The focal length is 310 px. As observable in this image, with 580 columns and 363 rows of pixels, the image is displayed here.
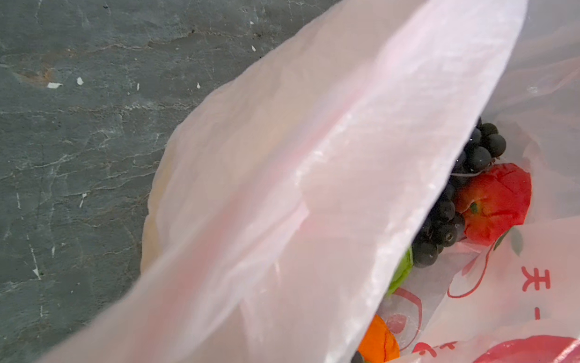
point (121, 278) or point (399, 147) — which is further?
point (121, 278)

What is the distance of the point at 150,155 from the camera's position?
0.24 meters

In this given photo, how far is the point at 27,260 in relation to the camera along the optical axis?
0.668 ft

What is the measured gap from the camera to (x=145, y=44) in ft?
0.85

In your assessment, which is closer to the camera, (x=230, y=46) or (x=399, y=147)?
(x=399, y=147)

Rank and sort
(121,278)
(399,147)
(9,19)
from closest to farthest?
1. (399,147)
2. (121,278)
3. (9,19)

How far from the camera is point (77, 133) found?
0.23m

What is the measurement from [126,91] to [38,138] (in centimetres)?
5.7

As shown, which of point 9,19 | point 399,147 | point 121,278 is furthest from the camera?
point 9,19

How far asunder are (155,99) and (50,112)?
0.06 meters

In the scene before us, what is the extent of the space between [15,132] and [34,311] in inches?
3.99

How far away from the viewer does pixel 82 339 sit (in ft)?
0.63

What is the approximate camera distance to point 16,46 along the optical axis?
9.46 inches

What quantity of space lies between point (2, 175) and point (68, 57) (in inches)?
3.26

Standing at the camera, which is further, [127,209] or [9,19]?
[9,19]

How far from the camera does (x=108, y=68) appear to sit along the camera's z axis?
249 mm

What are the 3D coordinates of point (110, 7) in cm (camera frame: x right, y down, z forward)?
(-12.8, -11.8, 26.3)

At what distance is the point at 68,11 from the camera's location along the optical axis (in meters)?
0.26

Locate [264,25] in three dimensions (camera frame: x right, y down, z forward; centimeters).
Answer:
(-1.9, -12.7, 29.0)

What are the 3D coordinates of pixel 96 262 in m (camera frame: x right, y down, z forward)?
(-0.114, 0.046, 0.210)

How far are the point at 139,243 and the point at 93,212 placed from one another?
0.104 ft

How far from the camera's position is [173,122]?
0.807ft

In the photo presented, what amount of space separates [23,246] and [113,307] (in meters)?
0.06
